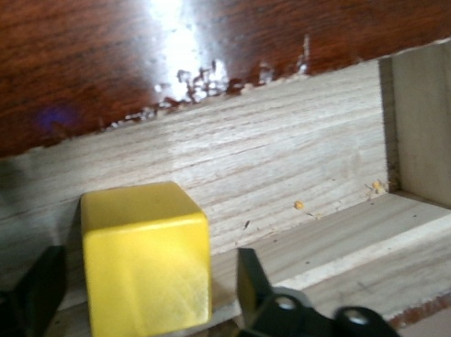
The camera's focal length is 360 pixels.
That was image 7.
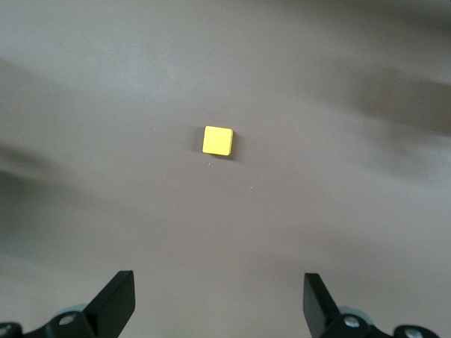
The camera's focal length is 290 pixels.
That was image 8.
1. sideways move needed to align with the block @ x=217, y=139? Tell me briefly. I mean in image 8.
Estimate: 2.8 cm left.
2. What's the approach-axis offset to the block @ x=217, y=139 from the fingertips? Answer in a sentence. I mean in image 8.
The block @ x=217, y=139 is 38.4 cm ahead.
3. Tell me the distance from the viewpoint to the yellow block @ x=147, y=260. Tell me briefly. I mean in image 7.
Around 13.6 cm.
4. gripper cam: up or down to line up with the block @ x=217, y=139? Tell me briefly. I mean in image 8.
In the picture, up.
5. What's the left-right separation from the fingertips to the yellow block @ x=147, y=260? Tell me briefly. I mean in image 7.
0.1 cm left, more or less.
